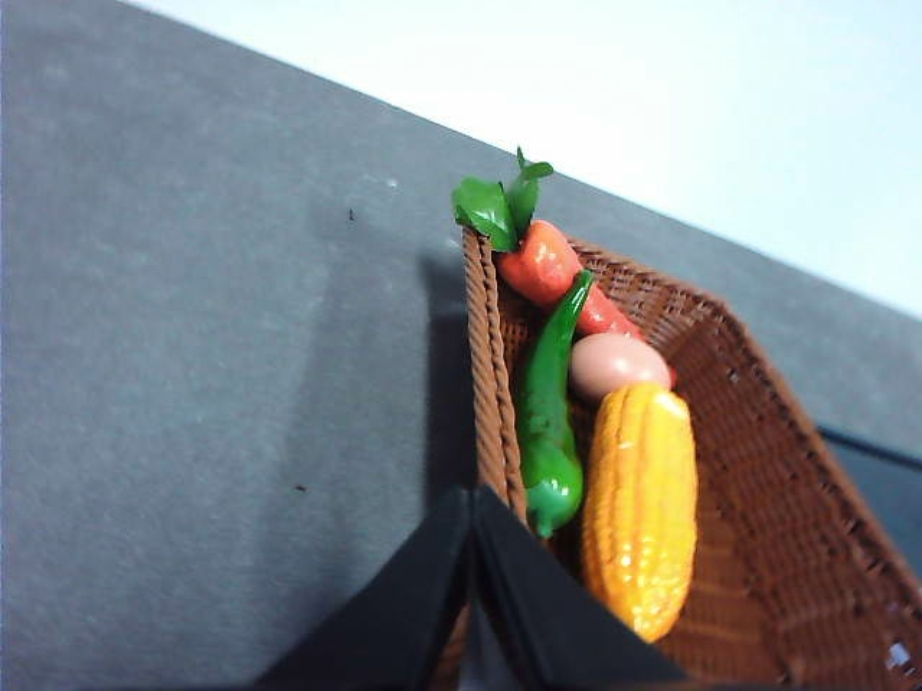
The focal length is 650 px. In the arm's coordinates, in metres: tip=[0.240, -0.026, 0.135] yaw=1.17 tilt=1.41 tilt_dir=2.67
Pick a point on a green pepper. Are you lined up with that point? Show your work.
Green pepper: at (548, 418)
Spot straight below the gripper: below the image
Gap right in the image ≈ 0.068 m
Gap up in the image ≈ 0.149 m
Image right, in the arm's axes = (cos(yaw), sin(yaw)) = (cos(1.17), sin(1.17)) = (0.390, 0.921)
Image up, in the arm's axes = (-sin(yaw), cos(yaw)) = (-0.921, 0.390)
Move = gap right * image right + gap up * image up = 0.068 * (0.390, 0.921) + 0.149 * (-0.921, 0.390) = (-0.111, 0.121) m
Goal = tip + move = (0.240, -0.026) + (-0.111, 0.121) = (0.129, 0.095) m
Length of the move = sqrt((-0.111)^2 + 0.121^2) = 0.164 m
Lined up (within 0.02 m)? 0.164 >= 0.02, so no
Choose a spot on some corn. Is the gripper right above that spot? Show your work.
Corn: at (641, 507)
Spot straight below the gripper: below the image
Gap right in the image ≈ 0.096 m
Gap up in the image ≈ 0.094 m
Image right, in the arm's axes = (cos(yaw), sin(yaw)) = (cos(1.17), sin(1.17)) = (0.390, 0.921)
Image up, in the arm's axes = (-sin(yaw), cos(yaw)) = (-0.921, 0.390)
Move = gap right * image right + gap up * image up = 0.096 * (0.390, 0.921) + 0.094 * (-0.921, 0.390) = (-0.049, 0.125) m
Goal = tip + move = (0.240, -0.026) + (-0.049, 0.125) = (0.191, 0.099) m
Length of the move = sqrt((-0.049)^2 + 0.125^2) = 0.134 m
Lined up (within 0.02 m)? 0.134 >= 0.02, so no
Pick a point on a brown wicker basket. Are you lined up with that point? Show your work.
Brown wicker basket: at (785, 477)
Spot straight below the gripper: below the image
Gap right in the image ≈ 0.203 m
Gap up in the image ≈ 0.164 m
Image right, in the arm's axes = (cos(yaw), sin(yaw)) = (cos(1.17), sin(1.17)) = (0.390, 0.921)
Image up, in the arm's axes = (-sin(yaw), cos(yaw)) = (-0.921, 0.390)
Move = gap right * image right + gap up * image up = 0.203 * (0.390, 0.921) + 0.164 * (-0.921, 0.390) = (-0.072, 0.251) m
Goal = tip + move = (0.240, -0.026) + (-0.072, 0.251) = (0.168, 0.225) m
Length of the move = sqrt((-0.072)^2 + 0.251^2) = 0.261 m
Lined up (within 0.02 m)? 0.261 >= 0.02, so no
